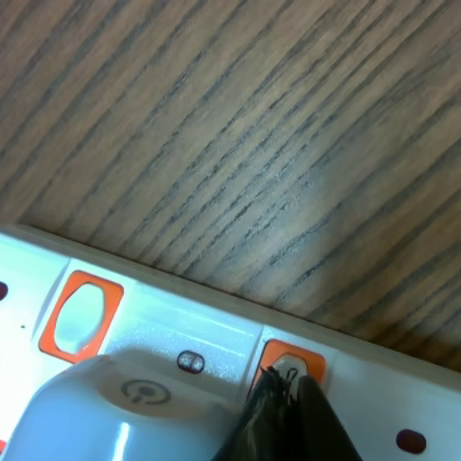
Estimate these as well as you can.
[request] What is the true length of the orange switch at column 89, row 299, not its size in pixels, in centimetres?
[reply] 2.2 cm
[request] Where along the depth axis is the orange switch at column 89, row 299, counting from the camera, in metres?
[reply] 0.111 m
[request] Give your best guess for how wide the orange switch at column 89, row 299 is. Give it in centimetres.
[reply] 1.5 cm
